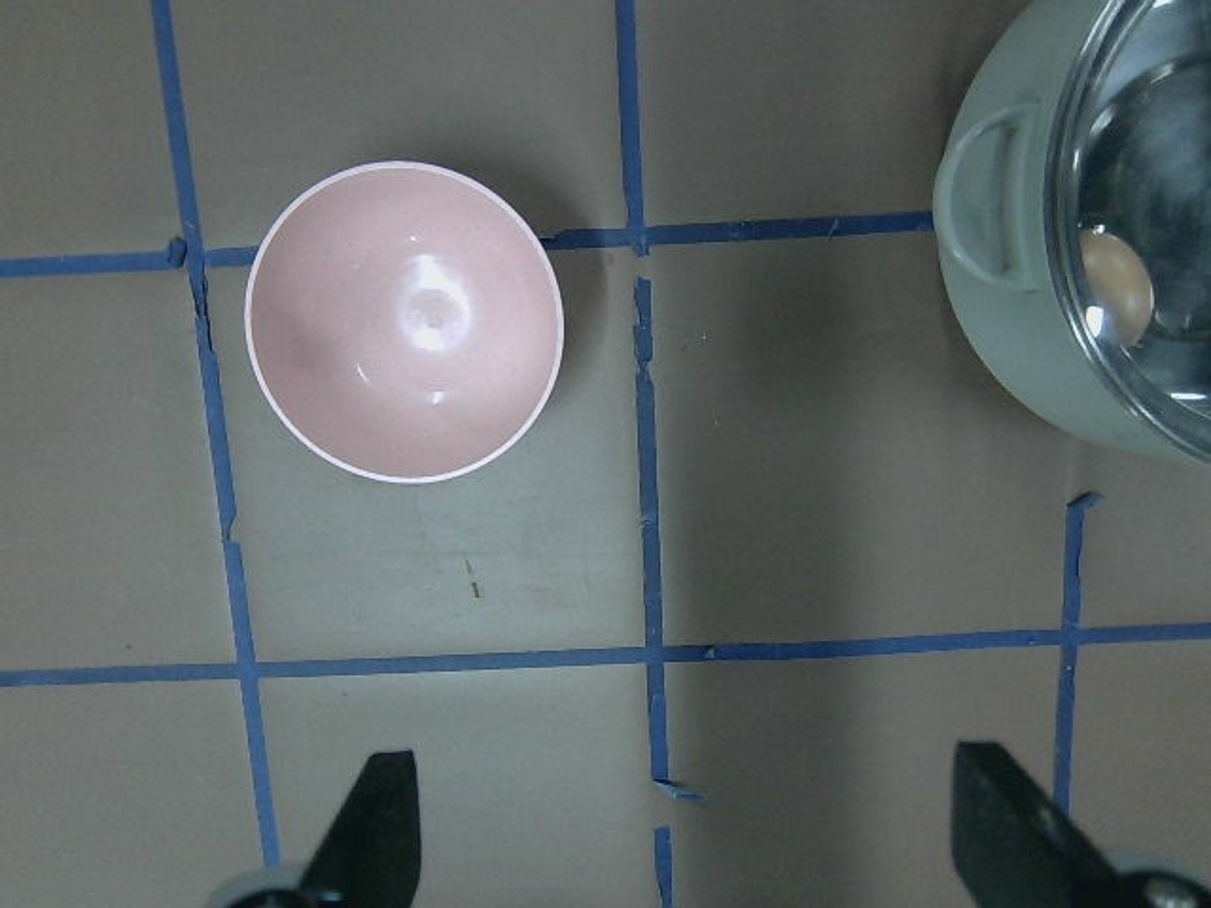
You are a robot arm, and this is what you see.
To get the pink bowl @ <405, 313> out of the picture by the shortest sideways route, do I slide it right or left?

Left.

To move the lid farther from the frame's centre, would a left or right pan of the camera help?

Left.

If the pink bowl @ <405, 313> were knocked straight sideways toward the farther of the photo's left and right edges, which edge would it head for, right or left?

Right.

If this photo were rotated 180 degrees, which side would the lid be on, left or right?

Left.

